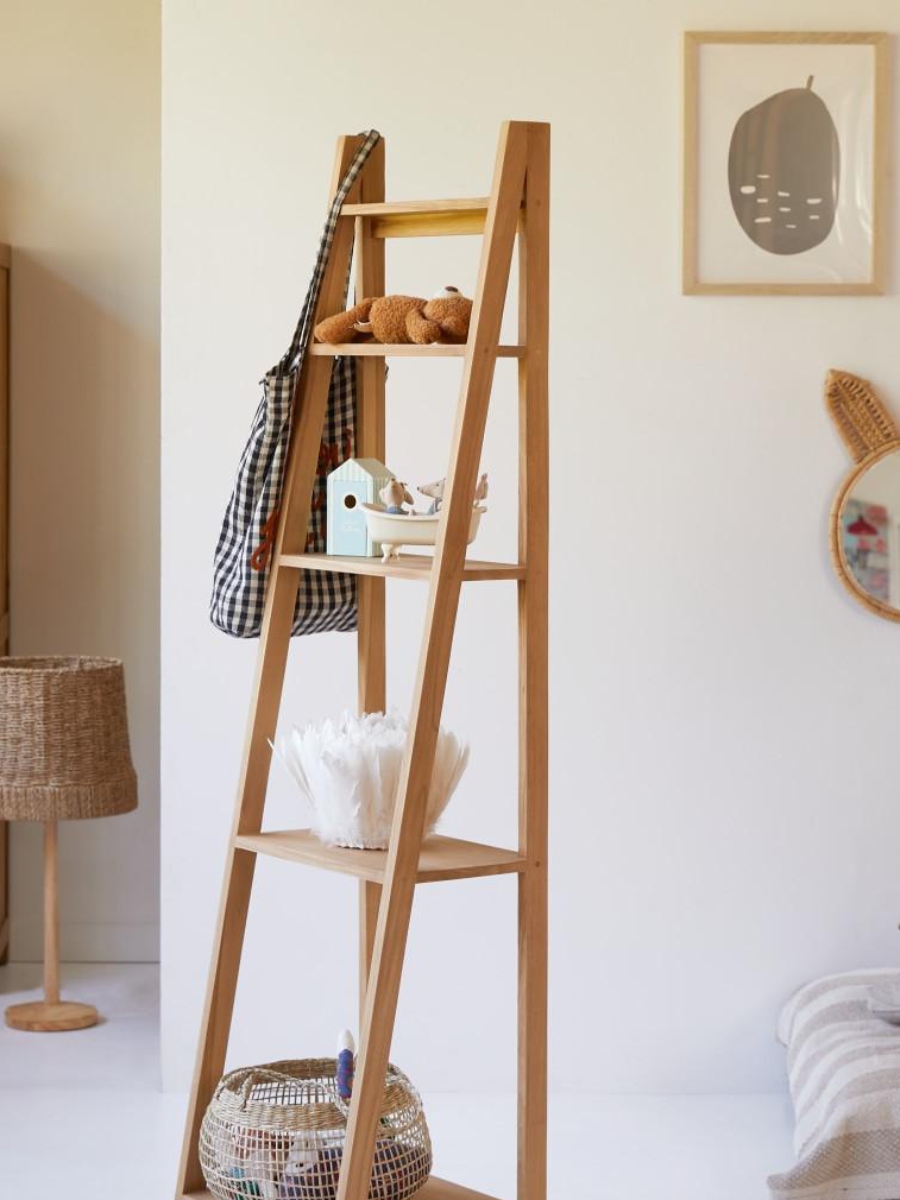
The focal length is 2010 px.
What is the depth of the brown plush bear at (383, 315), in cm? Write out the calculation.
Endpoints: (316, 326), (470, 322)
Real size: about 22.1 cm
Size in pixels = sqrt((470 - 316)^2 + (326 - 322)^2) = 154 px
Distance = focal length * real size / size in pixels = 2010 * 22.1 / 154 = 288.4 cm
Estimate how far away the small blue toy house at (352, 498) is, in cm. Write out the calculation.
Endpoints: (359, 458), (359, 557)
Real size: about 15.0 cm
Size in pixels = 557 - 458 = 99 px
Distance = focal length * real size / size in pixels = 2010 * 15.0 / 99 = 304.5 cm
